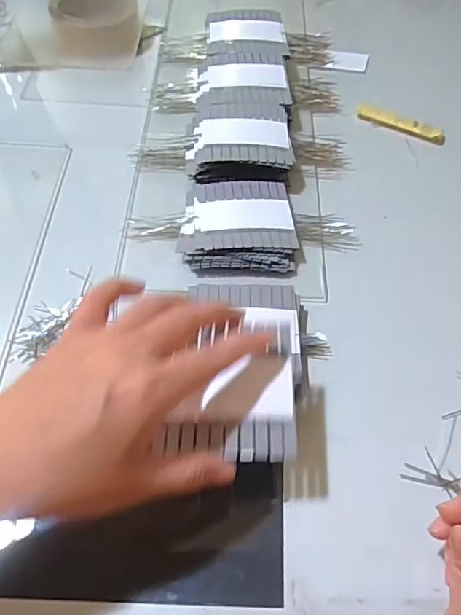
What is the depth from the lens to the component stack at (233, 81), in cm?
51.9
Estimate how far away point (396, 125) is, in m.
0.524
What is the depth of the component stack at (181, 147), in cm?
47.5
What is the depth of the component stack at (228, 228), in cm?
43.1
